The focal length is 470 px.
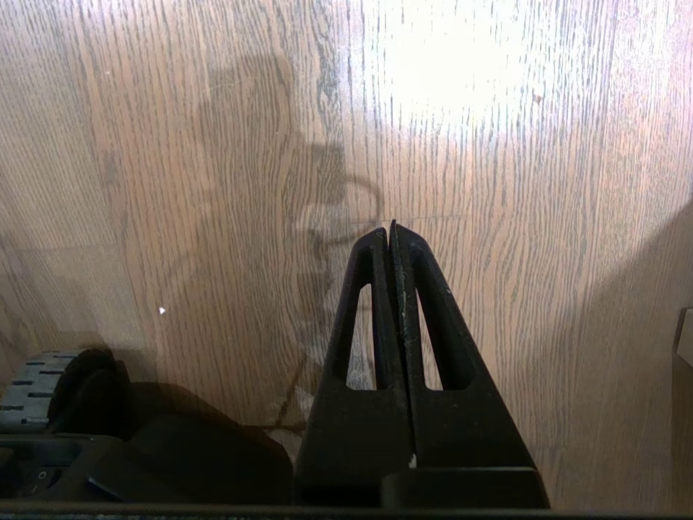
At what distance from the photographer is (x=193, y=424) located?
0.519 meters

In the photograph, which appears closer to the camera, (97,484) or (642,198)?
(97,484)

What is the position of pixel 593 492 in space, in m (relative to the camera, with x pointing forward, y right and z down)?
(0.599, 0.322, 0.304)

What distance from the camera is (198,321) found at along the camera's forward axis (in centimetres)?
52.6

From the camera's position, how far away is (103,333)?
536 mm

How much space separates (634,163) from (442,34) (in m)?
0.229

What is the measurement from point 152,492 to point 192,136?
1.038ft

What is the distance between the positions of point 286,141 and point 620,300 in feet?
1.307

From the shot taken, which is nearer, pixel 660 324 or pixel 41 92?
pixel 41 92

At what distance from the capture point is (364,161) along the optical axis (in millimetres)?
459

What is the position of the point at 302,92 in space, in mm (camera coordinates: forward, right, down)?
(438, -42, -159)

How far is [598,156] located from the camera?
45.3 centimetres

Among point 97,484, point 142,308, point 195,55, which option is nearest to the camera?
point 97,484

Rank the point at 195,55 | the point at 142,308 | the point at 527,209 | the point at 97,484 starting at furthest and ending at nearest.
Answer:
the point at 142,308, the point at 527,209, the point at 195,55, the point at 97,484

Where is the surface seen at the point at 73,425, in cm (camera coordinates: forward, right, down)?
(44.4, -26.2, 15.8)

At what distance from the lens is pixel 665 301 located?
507 mm

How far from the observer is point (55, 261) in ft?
1.661

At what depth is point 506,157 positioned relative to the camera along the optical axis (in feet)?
1.496

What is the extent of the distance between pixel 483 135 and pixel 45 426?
0.493m

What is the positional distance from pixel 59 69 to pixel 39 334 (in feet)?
0.980

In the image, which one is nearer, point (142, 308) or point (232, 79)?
point (232, 79)

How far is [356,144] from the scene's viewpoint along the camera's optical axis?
45.4cm

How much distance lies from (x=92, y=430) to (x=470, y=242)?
433 mm
